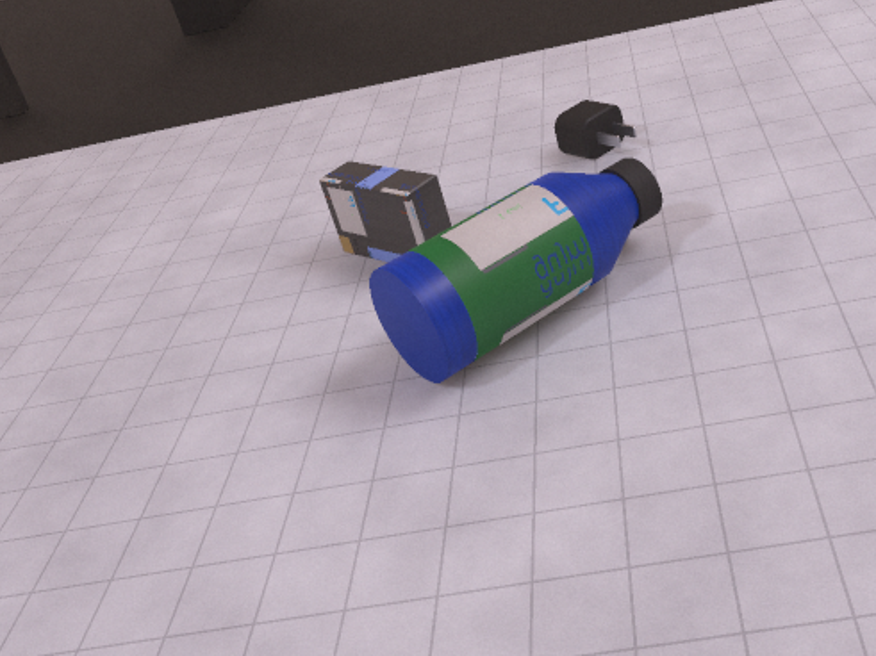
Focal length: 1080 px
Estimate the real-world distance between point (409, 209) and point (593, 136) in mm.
about 128 millimetres
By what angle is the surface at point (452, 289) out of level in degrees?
about 50°
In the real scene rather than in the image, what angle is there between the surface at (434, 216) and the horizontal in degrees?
about 90°
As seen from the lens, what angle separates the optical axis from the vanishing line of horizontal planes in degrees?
about 31°
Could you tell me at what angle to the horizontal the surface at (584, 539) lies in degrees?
about 0°
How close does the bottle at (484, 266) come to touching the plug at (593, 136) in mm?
about 75 millimetres
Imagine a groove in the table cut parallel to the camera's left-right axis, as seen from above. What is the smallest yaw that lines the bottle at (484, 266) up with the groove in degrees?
about 35°
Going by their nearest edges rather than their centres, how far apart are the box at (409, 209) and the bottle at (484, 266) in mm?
about 45 millimetres
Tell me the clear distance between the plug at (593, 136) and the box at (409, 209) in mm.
about 98 millimetres
